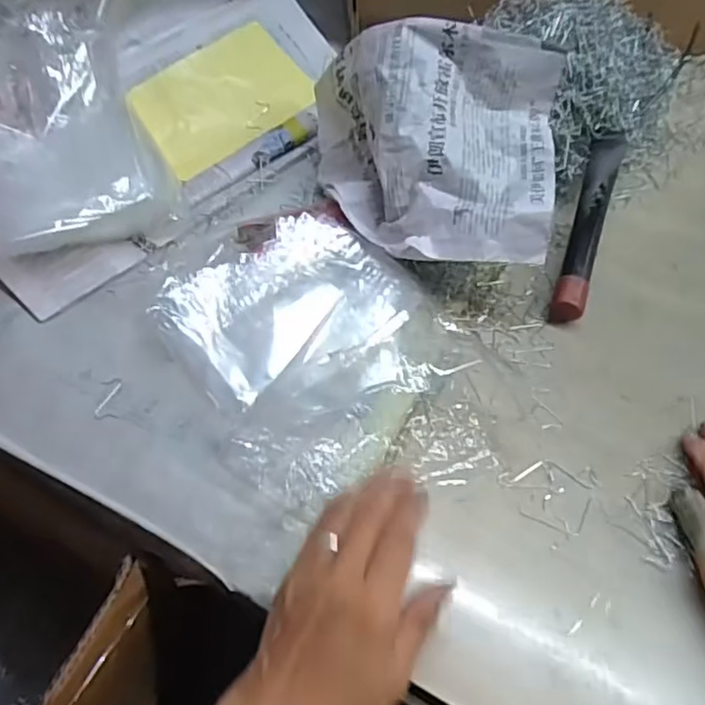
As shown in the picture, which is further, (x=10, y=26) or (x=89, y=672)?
(x=10, y=26)

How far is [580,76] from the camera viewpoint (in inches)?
21.73

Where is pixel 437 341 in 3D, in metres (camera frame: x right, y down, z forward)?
(0.067, -0.009, 0.494)

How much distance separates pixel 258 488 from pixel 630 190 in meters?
0.473

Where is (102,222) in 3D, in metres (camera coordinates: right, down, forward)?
(-0.213, -0.111, 0.531)

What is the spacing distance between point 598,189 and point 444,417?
261 millimetres

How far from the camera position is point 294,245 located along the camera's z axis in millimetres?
532

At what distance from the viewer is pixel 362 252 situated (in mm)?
527

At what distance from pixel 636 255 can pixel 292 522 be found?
15.47 inches

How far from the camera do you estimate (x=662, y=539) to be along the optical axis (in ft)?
1.301

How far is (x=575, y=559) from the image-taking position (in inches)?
15.41

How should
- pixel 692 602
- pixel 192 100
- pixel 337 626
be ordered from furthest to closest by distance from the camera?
pixel 192 100 → pixel 692 602 → pixel 337 626

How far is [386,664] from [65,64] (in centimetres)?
60.0

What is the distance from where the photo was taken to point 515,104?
0.511m

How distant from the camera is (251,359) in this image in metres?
0.472

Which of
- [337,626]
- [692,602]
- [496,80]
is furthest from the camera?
[496,80]

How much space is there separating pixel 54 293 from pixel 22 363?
0.235 feet

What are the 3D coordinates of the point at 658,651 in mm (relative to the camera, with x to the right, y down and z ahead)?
(174, 170, 354)

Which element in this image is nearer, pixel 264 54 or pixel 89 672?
pixel 89 672

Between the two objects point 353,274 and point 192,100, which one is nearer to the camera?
point 353,274

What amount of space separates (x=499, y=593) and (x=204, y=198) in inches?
16.97

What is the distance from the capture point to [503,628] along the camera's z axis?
0.363 metres

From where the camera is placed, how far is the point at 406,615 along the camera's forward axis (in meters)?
0.324
